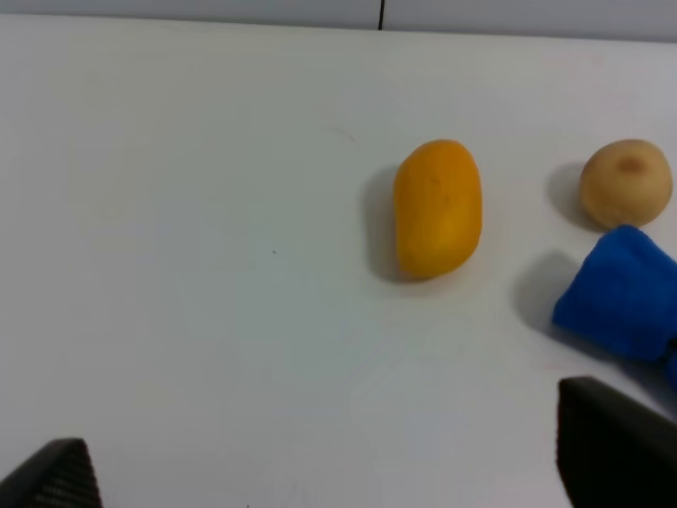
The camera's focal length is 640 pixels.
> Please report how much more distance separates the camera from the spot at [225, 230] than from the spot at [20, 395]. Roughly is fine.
8 cm
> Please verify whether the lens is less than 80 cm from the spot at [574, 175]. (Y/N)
Y
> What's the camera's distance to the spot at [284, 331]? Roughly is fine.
39 cm
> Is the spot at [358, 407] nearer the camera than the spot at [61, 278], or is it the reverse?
the spot at [358, 407]
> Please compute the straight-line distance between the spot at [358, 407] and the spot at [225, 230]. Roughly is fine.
16 cm
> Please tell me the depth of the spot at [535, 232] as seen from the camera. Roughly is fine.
45 cm
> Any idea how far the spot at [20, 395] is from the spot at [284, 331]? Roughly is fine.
15 cm
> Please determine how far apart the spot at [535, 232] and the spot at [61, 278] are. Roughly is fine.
32 cm
